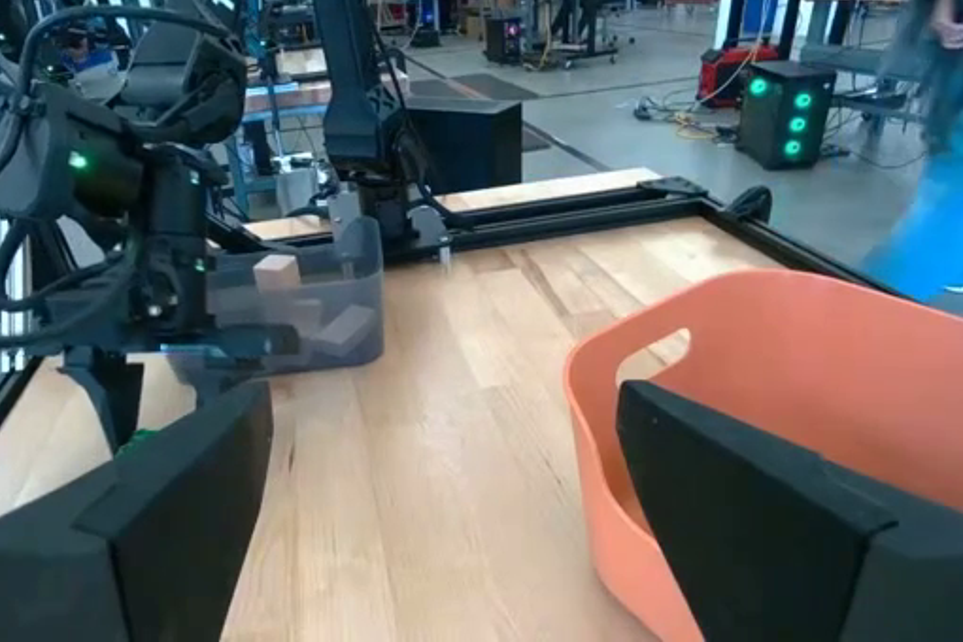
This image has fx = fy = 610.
In the photo, the orange bin located at <856, 371> is found to the right of the gripper.
In the pointing direction, the distance still to close between the jaws and the orange bin located at <856, 371> is 192 millimetres.
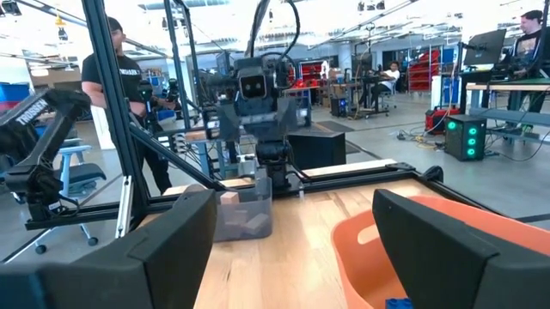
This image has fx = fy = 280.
In the photo, the orange bin located at <371, 284> is found to the right of the gripper.
In the pointing direction, the distance still to close between the jaws and the orange bin located at <371, 284> is 180 millimetres.
